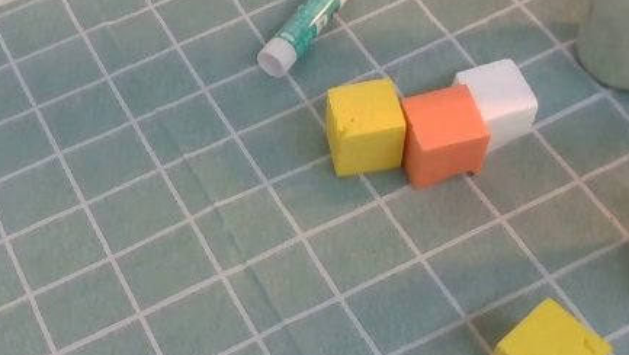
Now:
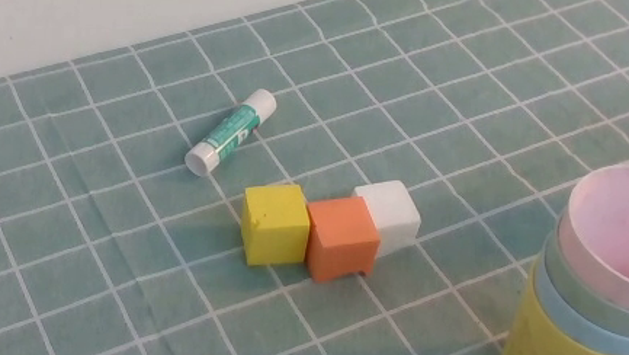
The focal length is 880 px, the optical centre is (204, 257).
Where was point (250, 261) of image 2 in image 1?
[339, 171]
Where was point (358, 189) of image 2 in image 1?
[460, 76]
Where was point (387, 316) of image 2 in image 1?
[502, 221]
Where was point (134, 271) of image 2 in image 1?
[211, 195]
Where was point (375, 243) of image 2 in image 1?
[484, 139]
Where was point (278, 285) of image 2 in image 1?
[373, 196]
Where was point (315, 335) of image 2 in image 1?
[420, 250]
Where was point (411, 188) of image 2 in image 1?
[524, 63]
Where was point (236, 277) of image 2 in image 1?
[324, 190]
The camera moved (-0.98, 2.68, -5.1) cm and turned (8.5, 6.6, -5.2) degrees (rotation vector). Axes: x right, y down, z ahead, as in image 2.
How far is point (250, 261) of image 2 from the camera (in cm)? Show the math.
Same point in image 1: (339, 171)
Lens distortion: small
Corrected for the turn = (339, 171) rotated by (-8.5, -6.6, 5.2) degrees = (238, 310)
Disparity in y = 310 - 261 = 49 px
Pixels from centre = 310 - 257 = 53 px
Depth = (focal length * move down - pixels from centre * move ahead) / disparity = (880 * 2.68 - 53 * (-5.1)) / 49 = (2358.4 - (-270.3)) / 49 = 2628.7 / 49 = 53.6 cm
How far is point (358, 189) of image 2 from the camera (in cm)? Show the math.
Same point in image 1: (460, 76)
Lens distortion: small
Corrected for the turn = (460, 76) rotated by (-8.5, -6.6, 5.2) degrees = (359, 230)
Disparity in y = 230 - 189 = 41 px
Pixels from centre = 230 - 257 = -27 px
Depth = (focal length * move down - pixels from centre * move ahead) / disparity = (880 * 2.68 - (-27) * (-5.1)) / 41 = (2358.4 - 137.7) / 41 = 2220.7 / 41 = 54.2 cm
